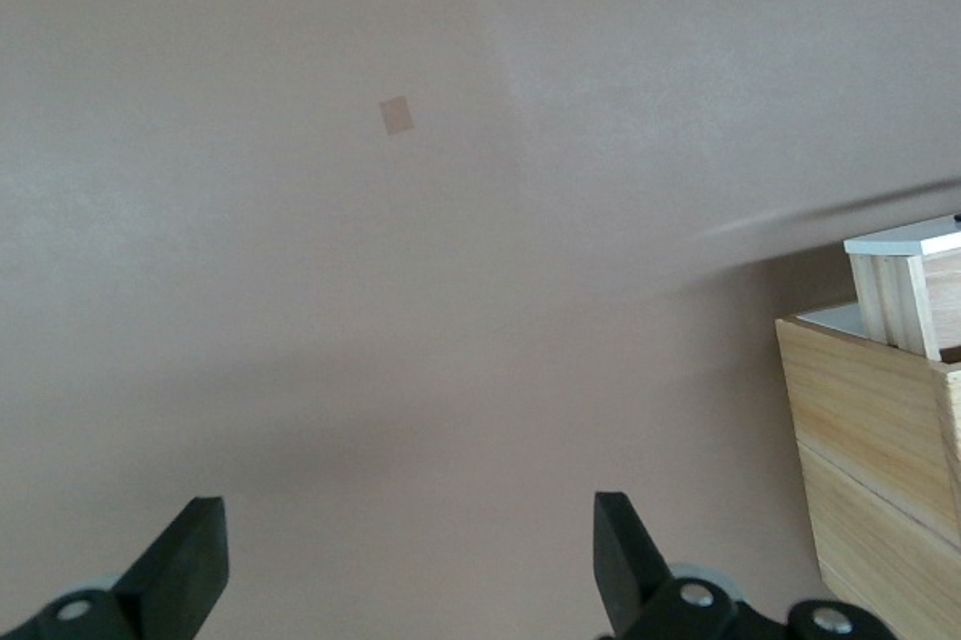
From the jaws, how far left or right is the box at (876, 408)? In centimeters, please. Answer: Estimate: 30.5 cm right.
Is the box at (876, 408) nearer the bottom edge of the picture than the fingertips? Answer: No.
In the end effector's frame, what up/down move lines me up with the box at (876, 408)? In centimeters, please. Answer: It's 5.6 cm down.
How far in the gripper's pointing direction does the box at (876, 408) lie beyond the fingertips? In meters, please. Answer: Around 0.261 m forward.
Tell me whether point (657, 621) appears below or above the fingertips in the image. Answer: In the image, point (657, 621) is below the fingertips.
